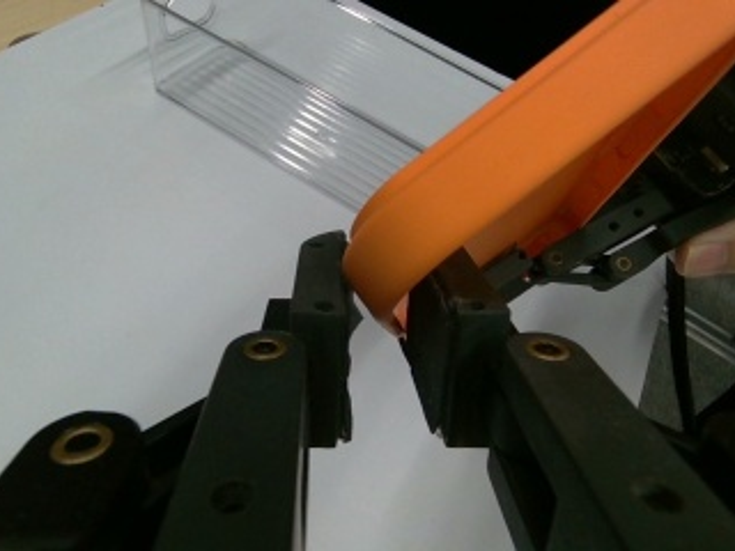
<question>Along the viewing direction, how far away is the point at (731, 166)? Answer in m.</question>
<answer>Around 0.169 metres.</answer>
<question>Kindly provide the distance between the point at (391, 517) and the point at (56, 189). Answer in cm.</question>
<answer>Straight line: 27.3 centimetres.</answer>
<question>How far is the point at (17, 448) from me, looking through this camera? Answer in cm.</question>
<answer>Roughly 21.9 centimetres.</answer>
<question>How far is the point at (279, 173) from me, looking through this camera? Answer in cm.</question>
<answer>It's roughly 34.9 centimetres from the lens.</answer>
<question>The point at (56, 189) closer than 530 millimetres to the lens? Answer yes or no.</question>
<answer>Yes</answer>
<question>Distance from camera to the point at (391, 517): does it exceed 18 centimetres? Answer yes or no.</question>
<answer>Yes</answer>
